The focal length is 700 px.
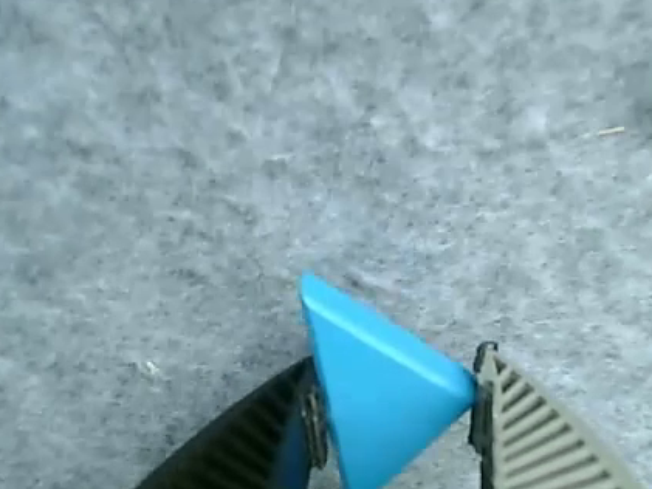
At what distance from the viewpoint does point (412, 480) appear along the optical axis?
0.160 meters

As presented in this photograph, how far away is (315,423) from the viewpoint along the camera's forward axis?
0.117 m

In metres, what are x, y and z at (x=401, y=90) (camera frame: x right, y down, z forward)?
(0.012, -0.024, 0.108)

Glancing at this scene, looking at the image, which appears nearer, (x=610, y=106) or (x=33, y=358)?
(x=610, y=106)

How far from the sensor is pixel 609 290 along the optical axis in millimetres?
131

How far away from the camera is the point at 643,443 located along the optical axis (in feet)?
0.509

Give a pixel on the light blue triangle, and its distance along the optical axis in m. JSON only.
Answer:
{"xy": [372, 376], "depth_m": 0.113}

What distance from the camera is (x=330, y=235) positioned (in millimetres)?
123

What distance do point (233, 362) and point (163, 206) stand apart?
0.120 feet

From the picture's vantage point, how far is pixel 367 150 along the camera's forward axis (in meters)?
0.114

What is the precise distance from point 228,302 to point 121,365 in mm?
27

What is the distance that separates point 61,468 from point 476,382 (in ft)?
0.313

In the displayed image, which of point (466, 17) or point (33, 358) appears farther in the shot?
point (33, 358)

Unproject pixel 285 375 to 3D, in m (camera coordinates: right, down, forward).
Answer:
(-0.007, 0.022, 0.119)

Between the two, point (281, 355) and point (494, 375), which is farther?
point (281, 355)

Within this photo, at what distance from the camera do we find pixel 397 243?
0.124 m

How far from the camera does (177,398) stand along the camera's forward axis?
0.145m

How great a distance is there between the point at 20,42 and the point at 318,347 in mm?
62
